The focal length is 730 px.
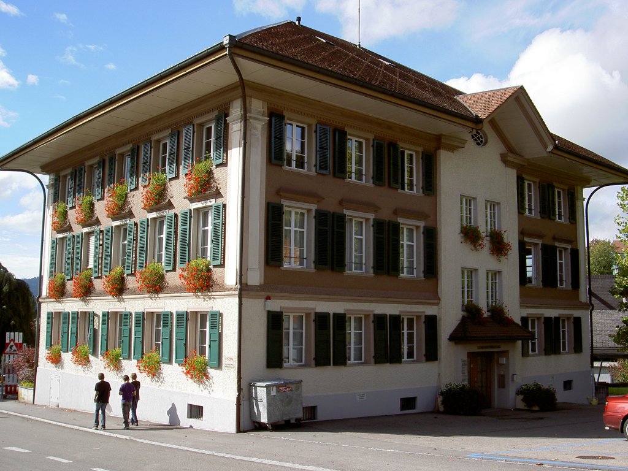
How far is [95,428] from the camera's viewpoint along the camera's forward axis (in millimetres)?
18891

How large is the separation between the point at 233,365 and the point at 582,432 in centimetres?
899

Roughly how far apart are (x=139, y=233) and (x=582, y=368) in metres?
18.4

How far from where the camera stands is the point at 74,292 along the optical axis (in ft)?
83.0

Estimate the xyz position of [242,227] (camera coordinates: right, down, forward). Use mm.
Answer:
(-1753, -203, 17969)

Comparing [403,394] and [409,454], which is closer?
[409,454]

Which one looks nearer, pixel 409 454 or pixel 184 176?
pixel 409 454

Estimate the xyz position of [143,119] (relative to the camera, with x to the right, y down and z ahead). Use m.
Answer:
(-5.24, -3.55, 22.47)

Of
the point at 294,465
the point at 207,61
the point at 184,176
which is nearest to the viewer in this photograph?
the point at 294,465

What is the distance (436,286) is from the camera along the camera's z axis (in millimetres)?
23203

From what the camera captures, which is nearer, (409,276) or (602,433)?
(602,433)

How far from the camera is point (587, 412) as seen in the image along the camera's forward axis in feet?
80.6

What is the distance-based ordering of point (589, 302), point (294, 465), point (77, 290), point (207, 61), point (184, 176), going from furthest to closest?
point (589, 302) > point (77, 290) > point (184, 176) > point (207, 61) > point (294, 465)

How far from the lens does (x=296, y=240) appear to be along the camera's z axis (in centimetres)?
1964

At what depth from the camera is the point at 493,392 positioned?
83.0 ft

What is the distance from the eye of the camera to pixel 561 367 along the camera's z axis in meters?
28.3

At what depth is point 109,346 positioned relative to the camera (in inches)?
928

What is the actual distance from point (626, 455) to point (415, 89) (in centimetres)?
1342

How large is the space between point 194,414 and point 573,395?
53.8 ft

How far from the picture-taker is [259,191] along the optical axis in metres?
18.5

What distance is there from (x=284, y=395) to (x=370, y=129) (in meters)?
8.39

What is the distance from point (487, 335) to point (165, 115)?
479 inches

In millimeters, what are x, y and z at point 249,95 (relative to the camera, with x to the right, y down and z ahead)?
(-1636, -3544, 18516)
